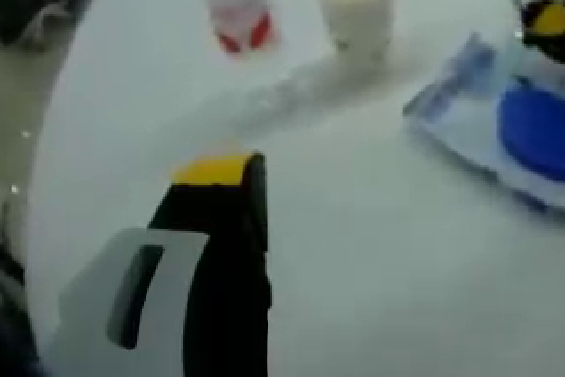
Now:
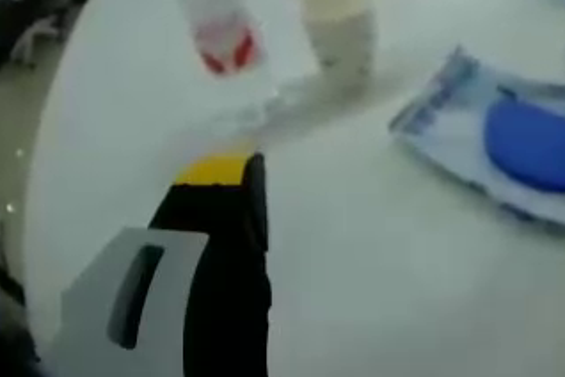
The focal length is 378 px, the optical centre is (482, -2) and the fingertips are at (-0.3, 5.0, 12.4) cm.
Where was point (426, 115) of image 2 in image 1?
[441, 101]
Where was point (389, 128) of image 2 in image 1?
[403, 113]
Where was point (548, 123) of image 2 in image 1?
[562, 112]
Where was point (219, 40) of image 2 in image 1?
[236, 19]
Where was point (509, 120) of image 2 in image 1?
[522, 108]
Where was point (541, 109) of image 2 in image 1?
[555, 98]
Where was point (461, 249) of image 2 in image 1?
[470, 236]
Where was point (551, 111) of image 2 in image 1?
out of view
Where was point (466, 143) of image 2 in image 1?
[480, 130]
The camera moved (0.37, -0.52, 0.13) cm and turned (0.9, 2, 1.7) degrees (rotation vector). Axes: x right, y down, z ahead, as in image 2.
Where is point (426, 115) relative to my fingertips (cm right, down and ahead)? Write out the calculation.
Match in image 1: (441, 101)
Lens distortion: small
Without the rotation = (441, 101) rotated by (-0.9, -2, -1.7) degrees = (431, 109)
Shift in y = 109 - 115 = -6 px, too small to triangulate
Estimated depth ≈ 27.3 cm
Right of the camera ≈ -4.2 cm
Down from the camera ≈ 8.8 cm
Offset = (right, down, depth) - fingertips = (-4.2, 8.8, 27.3) - (-0.3, 5.0, 12.4) = (-3.9, 3.8, 14.9) cm
Between the fingers? no
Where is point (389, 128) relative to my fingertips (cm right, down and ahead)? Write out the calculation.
Match in image 1: (403, 113)
Lens distortion: small
Without the rotation = (403, 113) rotated by (-0.9, -2, -1.7) degrees = (392, 123)
Shift in y = 123 - 128 = -5 px, too small to triangulate
Estimated depth ≈ 26.0 cm
Right of the camera ≈ -6.8 cm
Down from the camera ≈ 9.6 cm
Offset = (right, down, depth) - fingertips = (-6.8, 9.6, 26.0) - (-0.3, 5.0, 12.4) = (-6.5, 4.6, 13.6) cm
Between the fingers? no
